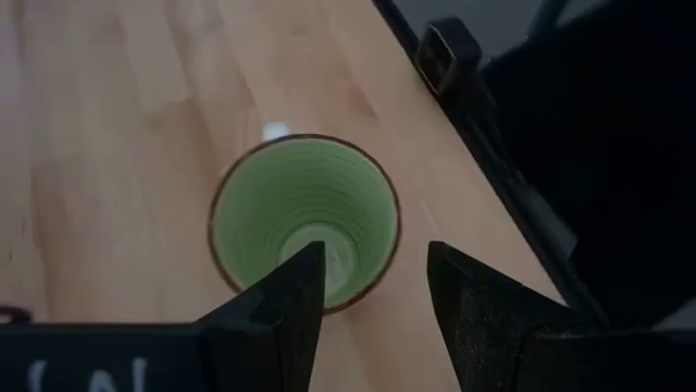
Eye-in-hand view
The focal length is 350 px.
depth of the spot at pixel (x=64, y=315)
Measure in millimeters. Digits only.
237
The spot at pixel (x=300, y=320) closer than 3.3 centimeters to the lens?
no
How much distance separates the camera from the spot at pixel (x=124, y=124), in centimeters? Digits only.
29.8
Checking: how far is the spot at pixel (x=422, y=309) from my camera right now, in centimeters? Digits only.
24.8
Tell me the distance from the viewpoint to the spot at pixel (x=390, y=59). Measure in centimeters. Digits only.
33.7
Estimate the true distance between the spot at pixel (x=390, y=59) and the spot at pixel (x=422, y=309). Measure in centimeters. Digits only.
23.0
